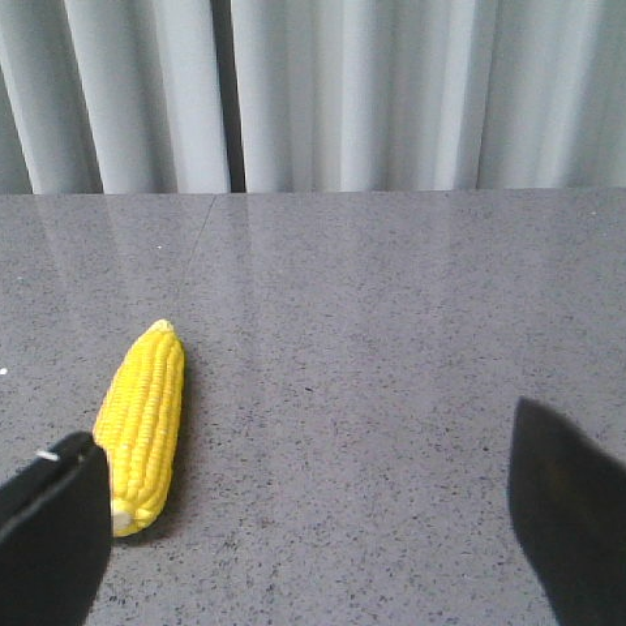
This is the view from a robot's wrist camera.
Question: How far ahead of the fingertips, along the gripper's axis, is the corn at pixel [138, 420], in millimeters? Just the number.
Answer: 223

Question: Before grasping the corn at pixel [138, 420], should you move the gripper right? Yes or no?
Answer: No.

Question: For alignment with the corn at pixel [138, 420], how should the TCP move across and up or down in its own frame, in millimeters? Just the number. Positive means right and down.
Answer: (-98, 125)

